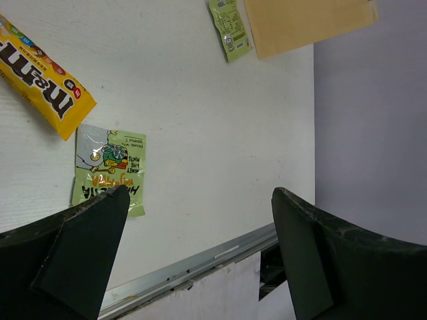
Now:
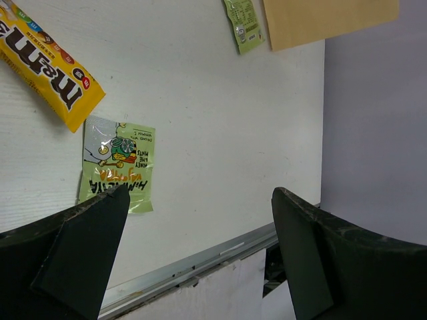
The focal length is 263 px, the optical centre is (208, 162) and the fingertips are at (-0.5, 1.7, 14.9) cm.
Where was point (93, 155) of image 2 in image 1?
[85, 161]
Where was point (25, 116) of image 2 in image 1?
[18, 125]
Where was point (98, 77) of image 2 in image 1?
[89, 86]
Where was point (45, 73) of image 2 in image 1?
[37, 85]
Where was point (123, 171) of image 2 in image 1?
[115, 176]
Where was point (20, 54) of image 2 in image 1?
[13, 67]
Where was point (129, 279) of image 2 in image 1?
[123, 282]
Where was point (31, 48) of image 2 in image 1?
[24, 61]
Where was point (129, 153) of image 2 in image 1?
[120, 159]
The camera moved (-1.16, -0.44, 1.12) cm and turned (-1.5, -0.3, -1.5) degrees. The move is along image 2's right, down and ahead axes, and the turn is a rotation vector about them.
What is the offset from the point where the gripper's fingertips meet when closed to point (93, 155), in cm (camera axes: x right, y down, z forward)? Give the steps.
Same point in image 1: (85, 161)
Lens distortion: small
With the camera's turn undone = (85, 161) rotated by (1.5, 0.3, 1.5) degrees = (87, 151)
Shift in x = 87 − 93 = -6 px, too small to triangulate
Depth by eye ≈ 27.9 cm
Right of the camera = (x − centre x) × depth ÷ focal length = (93 − 208) × 27.9 ÷ 263 = -12.2 cm
Down from the camera = (y − centre y) × depth ÷ focal length = (155 − 162) × 27.9 ÷ 263 = -0.7 cm
From the fingertips = (right, down, depth) − fingertips = (-12.2, -0.7, 27.9) − (-0.5, 1.7, 14.9) = (-11.7, -2.4, 13.0) cm
Is that point where the fingertips would close? no
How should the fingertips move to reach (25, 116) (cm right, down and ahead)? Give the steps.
Same point in image 1: (18, 125)
Lens distortion: small
With the camera's turn undone = (18, 125) rotated by (1.5, 0.3, 1.5) degrees = (20, 113)
Shift in x = 20 − 25 = -5 px, too small to triangulate
Depth by eye ≈ 23.6 cm
Right of the camera ≈ -16.7 cm
Down from the camera ≈ -4.2 cm
From the fingertips = (right, down, depth) − fingertips = (-16.7, -4.2, 23.6) − (-0.5, 1.7, 14.9) = (-16.2, -5.9, 8.7) cm
Is that point where the fingertips would close? no
